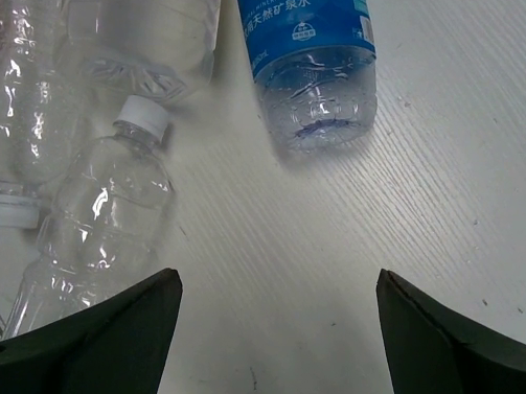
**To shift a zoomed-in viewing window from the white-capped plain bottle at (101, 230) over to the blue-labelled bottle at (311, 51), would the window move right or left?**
right

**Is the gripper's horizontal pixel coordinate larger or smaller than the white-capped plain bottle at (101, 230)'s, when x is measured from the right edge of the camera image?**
smaller

